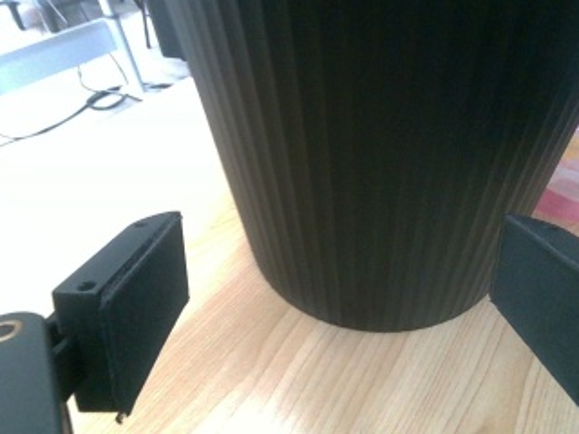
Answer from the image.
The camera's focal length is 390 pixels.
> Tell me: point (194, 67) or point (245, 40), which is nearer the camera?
Point (245, 40).
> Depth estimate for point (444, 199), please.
Around 6.4 inches.
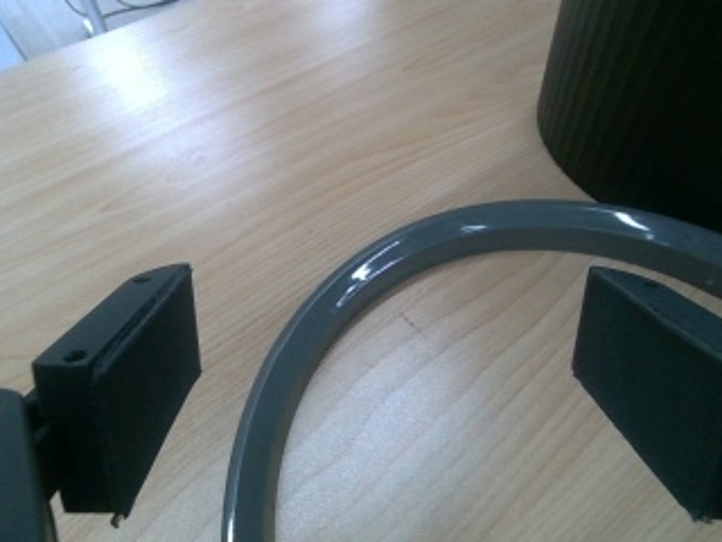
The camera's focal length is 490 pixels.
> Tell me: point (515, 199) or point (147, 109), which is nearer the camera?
Point (515, 199).
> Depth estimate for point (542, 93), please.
Around 11.3 inches.
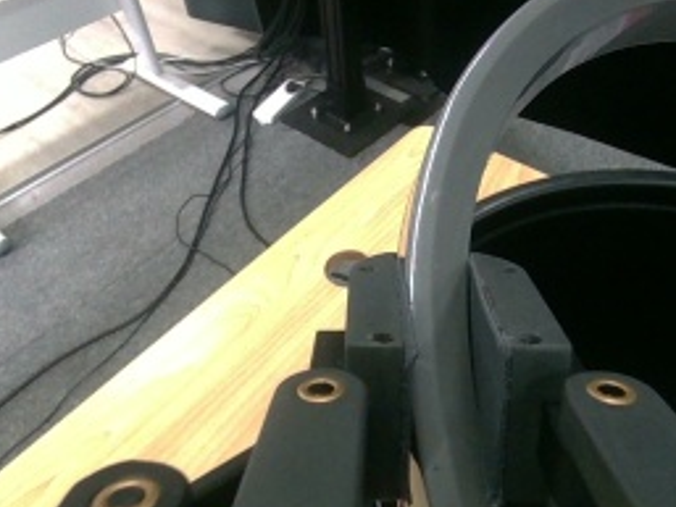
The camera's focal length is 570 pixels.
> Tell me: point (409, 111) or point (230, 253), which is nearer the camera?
Point (230, 253).
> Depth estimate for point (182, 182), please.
Around 65.6 inches.
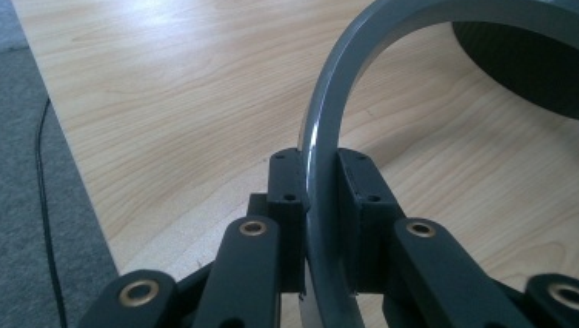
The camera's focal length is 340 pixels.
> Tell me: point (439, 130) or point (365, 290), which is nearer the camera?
Point (365, 290).
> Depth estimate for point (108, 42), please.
Around 9.9 inches.
